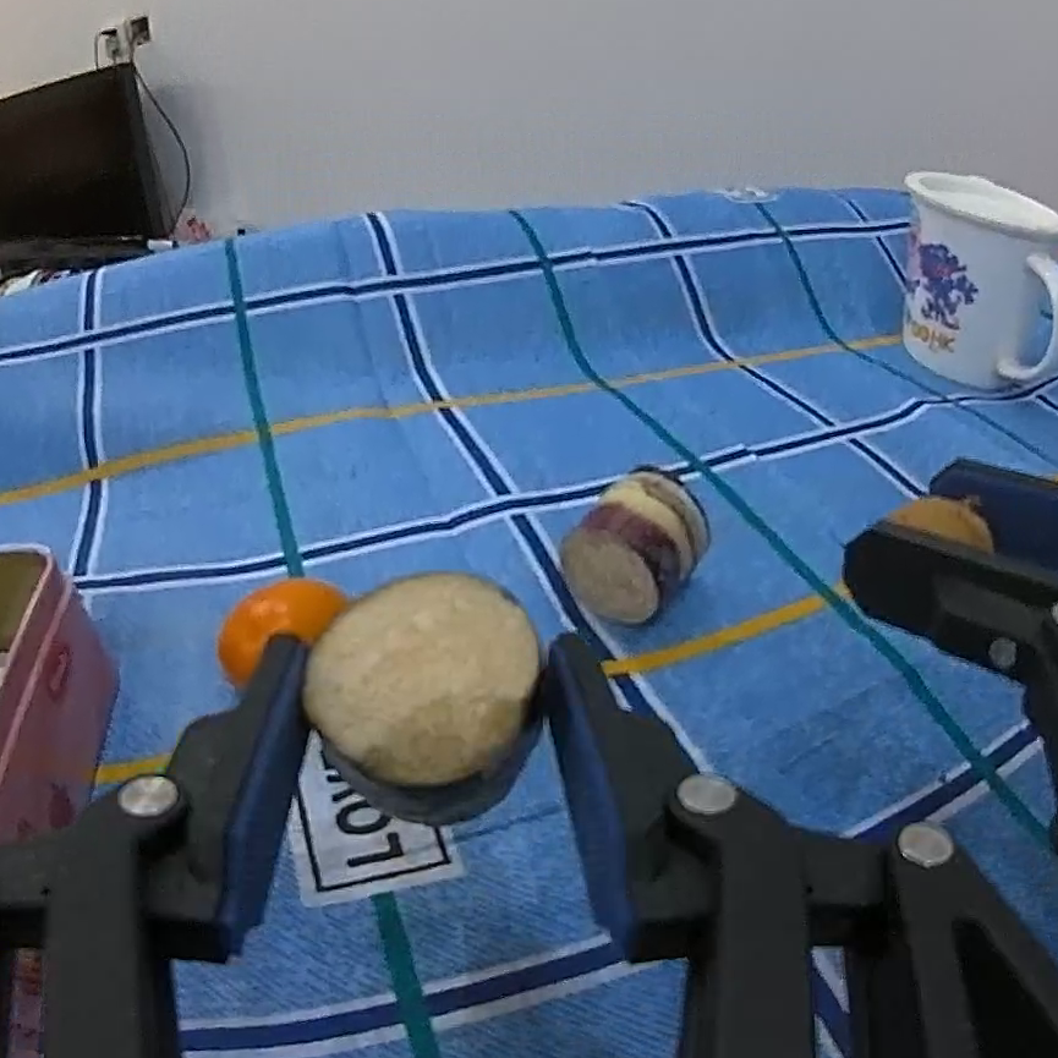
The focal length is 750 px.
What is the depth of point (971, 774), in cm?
14.7
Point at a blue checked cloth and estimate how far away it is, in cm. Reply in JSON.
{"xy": [426, 1034], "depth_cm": 11.7}
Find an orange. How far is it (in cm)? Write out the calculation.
Pixel: (297, 609)
Endpoints: (219, 657), (334, 585)
Size in pixels = √((334 − 219)² + (657 − 585)²) = 136 px
Actual size ≈ 3.7 cm
Depth = focal length × actual size ÷ size in pixels = 750 × 3.7 ÷ 136 = 20.4 cm
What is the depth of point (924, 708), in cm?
16.7
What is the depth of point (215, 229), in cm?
166.1
